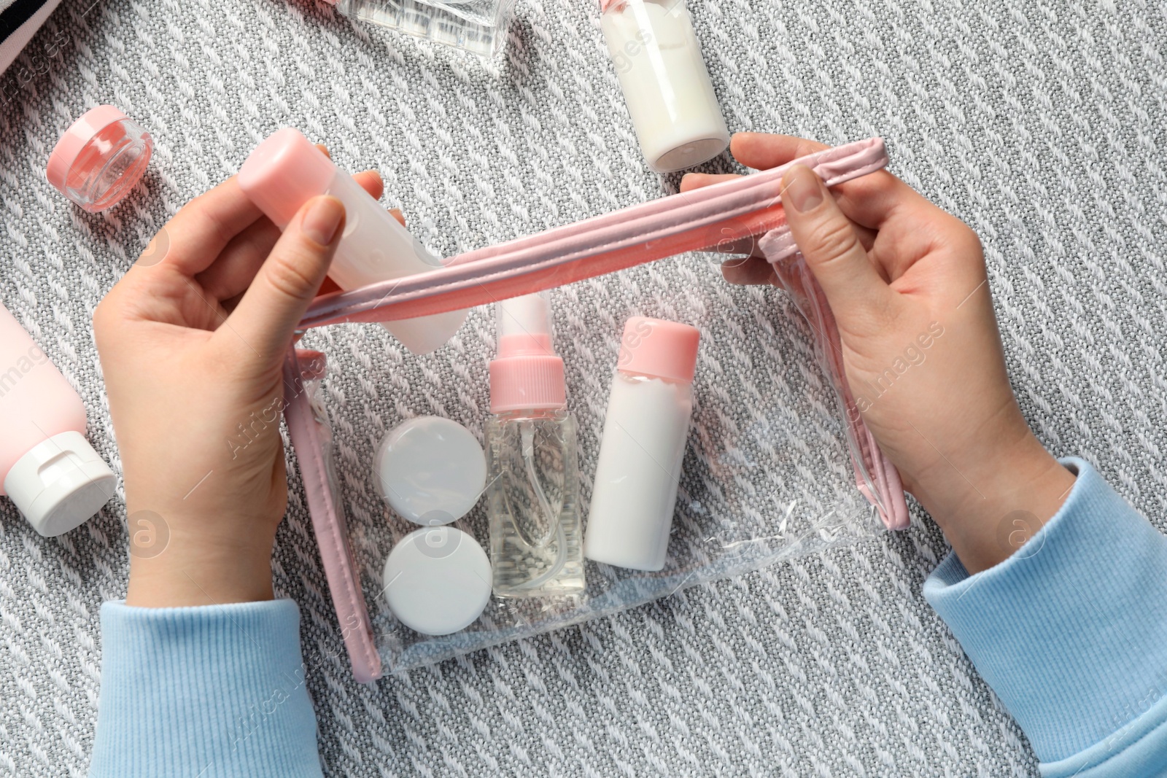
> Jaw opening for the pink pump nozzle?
About 1.0 inches
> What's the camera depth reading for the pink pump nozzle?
About 14.2 inches
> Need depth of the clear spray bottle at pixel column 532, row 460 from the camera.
About 14.9 inches
